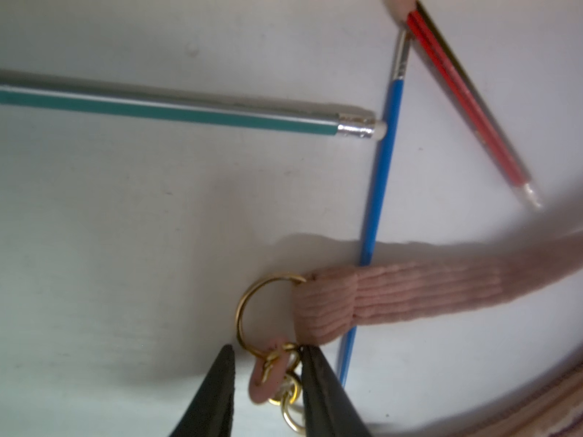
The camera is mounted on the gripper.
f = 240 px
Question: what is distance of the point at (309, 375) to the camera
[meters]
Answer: 0.081m.

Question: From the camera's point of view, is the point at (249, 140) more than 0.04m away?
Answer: Yes.

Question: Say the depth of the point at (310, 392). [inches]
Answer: 3.1in.

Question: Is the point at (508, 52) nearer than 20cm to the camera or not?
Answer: Yes.

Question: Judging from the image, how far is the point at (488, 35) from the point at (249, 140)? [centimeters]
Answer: 10.6cm.

